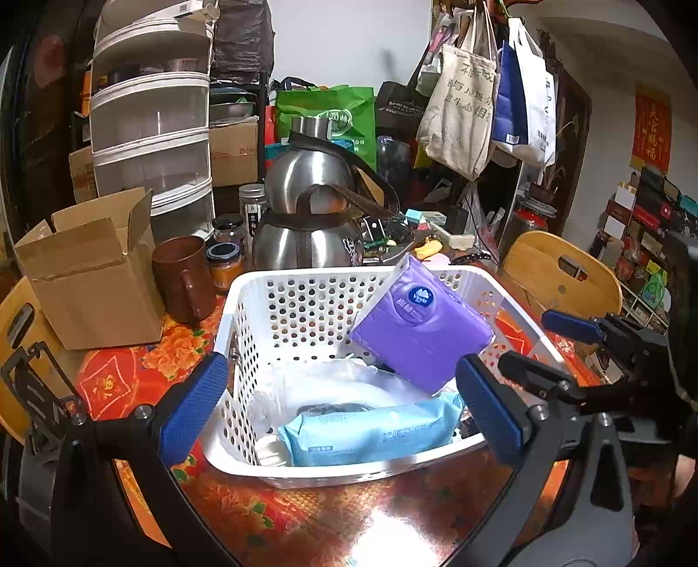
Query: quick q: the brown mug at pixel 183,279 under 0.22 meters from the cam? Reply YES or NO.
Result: NO
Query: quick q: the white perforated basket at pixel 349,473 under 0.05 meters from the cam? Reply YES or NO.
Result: NO
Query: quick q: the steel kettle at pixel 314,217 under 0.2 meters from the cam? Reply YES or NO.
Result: NO
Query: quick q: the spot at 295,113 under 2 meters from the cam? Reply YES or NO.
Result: YES
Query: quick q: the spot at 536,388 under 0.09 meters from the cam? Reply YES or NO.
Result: NO
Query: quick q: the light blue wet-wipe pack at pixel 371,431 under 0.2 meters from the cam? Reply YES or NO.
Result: YES
